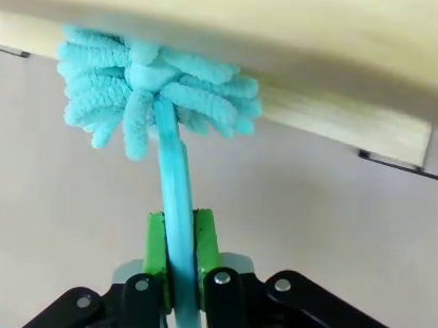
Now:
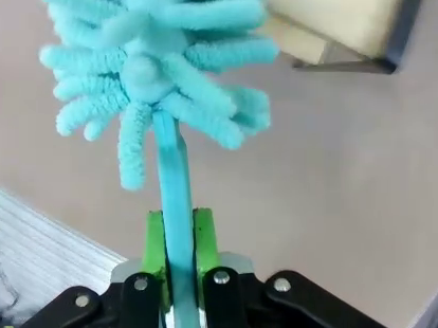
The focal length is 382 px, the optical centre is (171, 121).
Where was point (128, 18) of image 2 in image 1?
moved
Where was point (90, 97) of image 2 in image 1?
moved
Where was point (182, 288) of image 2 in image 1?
moved
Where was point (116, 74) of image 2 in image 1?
moved
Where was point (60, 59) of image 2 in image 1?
moved
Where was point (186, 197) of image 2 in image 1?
moved
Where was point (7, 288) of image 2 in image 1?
out of view
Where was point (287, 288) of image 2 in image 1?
on the gripper
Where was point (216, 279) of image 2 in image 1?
on the gripper
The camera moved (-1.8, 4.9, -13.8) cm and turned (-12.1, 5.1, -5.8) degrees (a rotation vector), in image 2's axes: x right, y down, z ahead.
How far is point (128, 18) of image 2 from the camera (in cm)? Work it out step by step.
In image 1: it moved, so can't triangulate
Depth ≈ 10.8 cm
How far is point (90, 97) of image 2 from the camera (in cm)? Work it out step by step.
In image 1: it moved, so can't triangulate
Depth ≈ 12.1 cm
